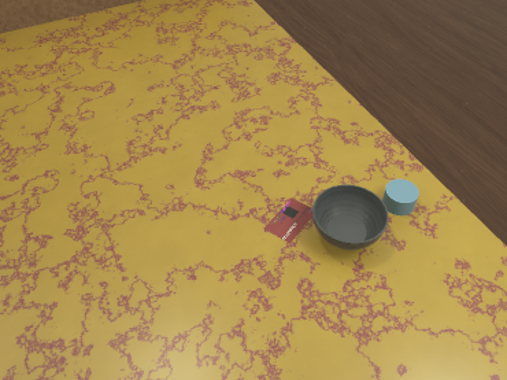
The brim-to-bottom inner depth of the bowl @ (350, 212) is 49 mm.
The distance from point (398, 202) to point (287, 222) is 191 mm.
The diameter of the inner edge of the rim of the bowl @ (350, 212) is 115 mm.
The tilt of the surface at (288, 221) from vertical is 90°.
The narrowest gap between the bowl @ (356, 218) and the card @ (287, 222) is 24 mm.
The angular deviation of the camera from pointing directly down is 41°.
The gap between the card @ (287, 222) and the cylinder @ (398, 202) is 120 mm.
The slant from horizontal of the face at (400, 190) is 0°.
